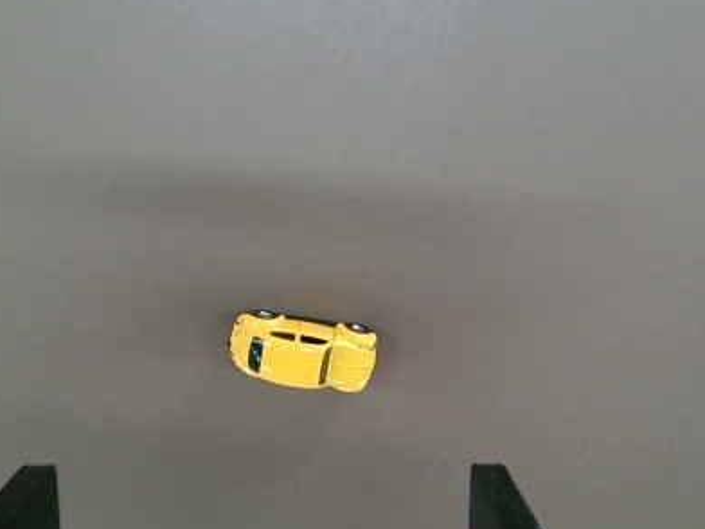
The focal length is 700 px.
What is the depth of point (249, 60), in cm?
47.7
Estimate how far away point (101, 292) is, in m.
0.516
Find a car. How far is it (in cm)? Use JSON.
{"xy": [301, 351], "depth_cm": 48.3}
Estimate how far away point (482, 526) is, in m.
0.142
